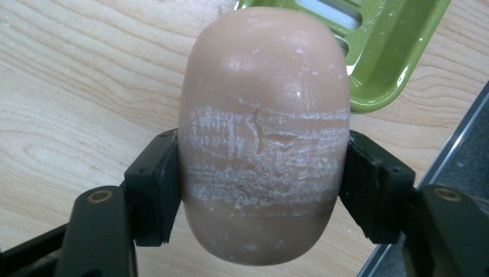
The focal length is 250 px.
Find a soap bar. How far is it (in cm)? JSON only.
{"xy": [265, 99], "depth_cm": 6.0}
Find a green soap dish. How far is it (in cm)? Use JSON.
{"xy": [382, 29], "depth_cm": 14.2}
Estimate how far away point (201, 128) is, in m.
0.07
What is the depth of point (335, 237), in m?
0.19
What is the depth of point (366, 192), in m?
0.07
